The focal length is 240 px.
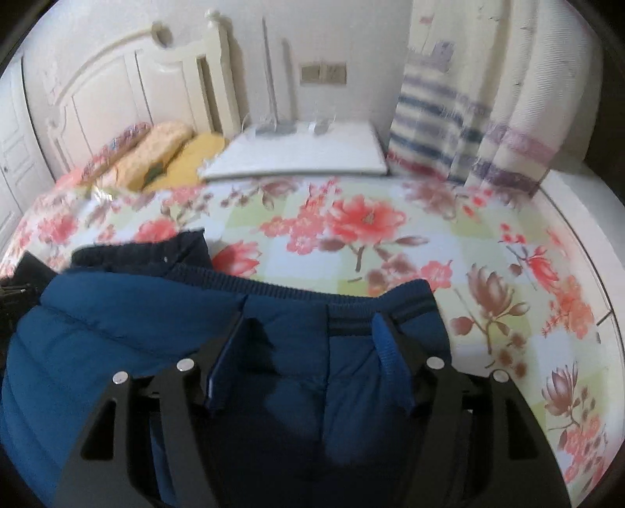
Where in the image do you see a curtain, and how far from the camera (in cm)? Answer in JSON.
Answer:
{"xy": [449, 117], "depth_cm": 50.0}

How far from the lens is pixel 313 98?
80.1 cm

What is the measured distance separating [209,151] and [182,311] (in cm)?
89.7

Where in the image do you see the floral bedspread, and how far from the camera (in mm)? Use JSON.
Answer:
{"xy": [370, 241], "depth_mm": 207}

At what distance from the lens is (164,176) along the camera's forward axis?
0.70 m

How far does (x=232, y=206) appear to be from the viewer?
0.824ft

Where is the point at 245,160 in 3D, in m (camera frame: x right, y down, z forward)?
(-0.223, -0.321, 0.736)

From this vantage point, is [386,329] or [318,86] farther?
[318,86]

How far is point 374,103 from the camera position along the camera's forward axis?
0.79 meters

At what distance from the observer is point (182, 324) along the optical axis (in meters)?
0.12

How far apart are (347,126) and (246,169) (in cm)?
46.8

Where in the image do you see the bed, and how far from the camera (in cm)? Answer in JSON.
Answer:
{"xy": [390, 241], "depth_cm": 20.6}

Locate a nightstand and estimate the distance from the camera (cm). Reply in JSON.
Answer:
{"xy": [312, 152], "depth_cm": 72.6}

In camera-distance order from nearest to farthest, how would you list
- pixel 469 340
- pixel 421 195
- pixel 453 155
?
pixel 469 340, pixel 421 195, pixel 453 155

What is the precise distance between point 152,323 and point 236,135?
99.2 centimetres

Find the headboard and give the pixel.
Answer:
(117, 86)

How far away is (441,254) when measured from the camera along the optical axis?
192 millimetres

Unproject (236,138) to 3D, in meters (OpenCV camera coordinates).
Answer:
(-0.317, -0.492, 0.887)

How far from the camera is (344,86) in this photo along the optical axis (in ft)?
2.46

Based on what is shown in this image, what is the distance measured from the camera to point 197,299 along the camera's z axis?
131 millimetres

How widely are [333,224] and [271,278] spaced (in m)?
0.08

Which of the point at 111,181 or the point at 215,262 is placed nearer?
the point at 215,262

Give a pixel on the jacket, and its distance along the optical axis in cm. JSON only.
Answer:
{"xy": [163, 312], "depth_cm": 12.4}
